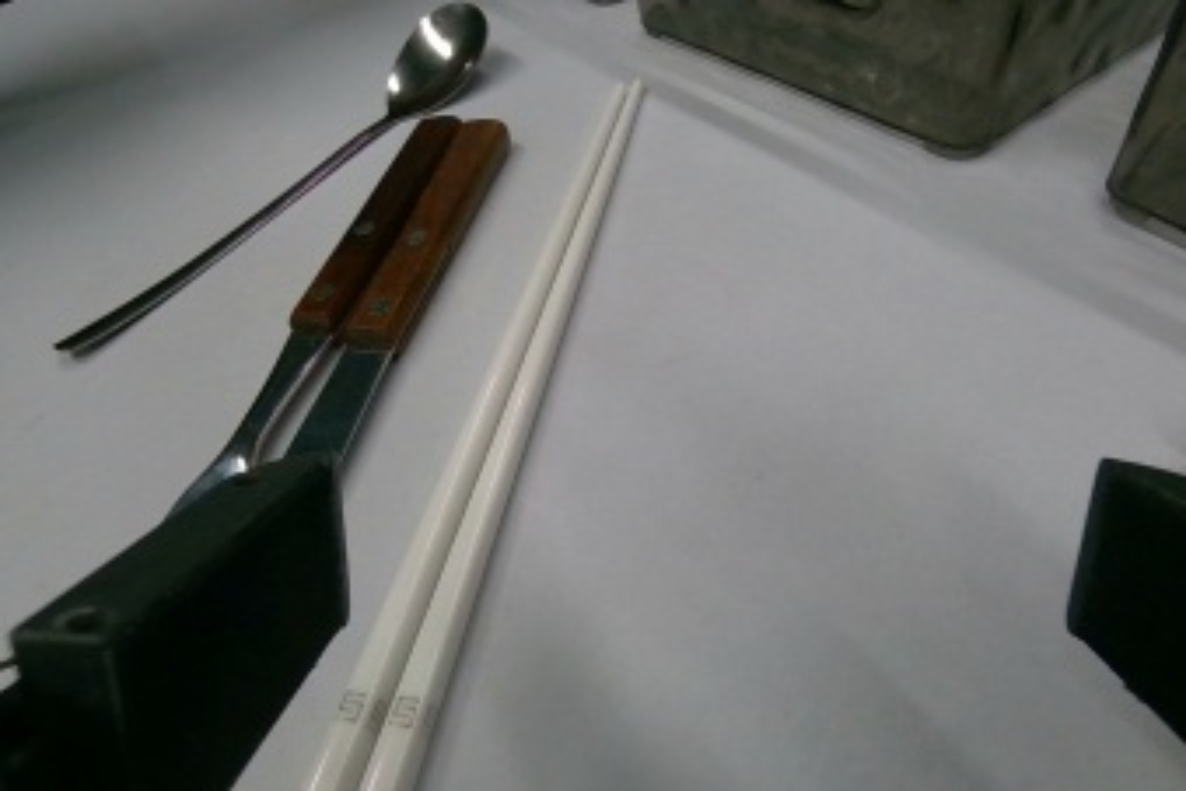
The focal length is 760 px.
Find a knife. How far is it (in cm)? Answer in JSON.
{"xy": [386, 316], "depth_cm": 18.8}
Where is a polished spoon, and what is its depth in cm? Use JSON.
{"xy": [435, 61], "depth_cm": 27.2}
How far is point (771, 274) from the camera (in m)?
0.190
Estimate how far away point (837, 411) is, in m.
0.160
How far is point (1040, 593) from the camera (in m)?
0.128
